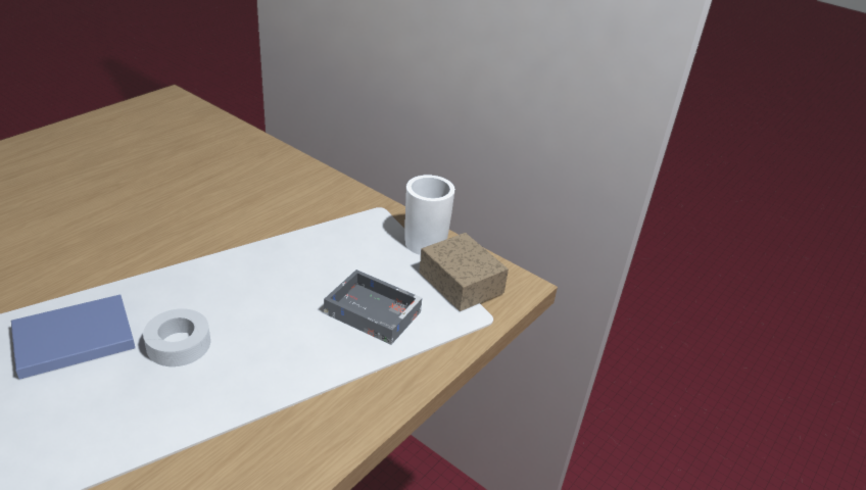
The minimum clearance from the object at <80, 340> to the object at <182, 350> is 0.01 meters.
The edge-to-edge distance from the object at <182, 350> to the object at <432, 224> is 0.24 meters.
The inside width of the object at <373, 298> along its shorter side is 0.05 meters.
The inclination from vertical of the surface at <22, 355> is 90 deg.
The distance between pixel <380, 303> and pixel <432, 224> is 0.11 meters.
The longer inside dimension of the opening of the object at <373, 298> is 0.07 meters.
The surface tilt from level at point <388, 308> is 0 deg.
